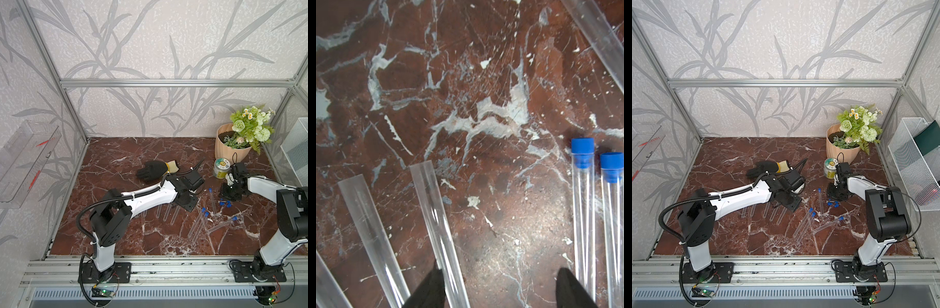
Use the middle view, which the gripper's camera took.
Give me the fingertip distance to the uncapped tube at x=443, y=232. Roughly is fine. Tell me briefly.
I'd put it at 8cm.
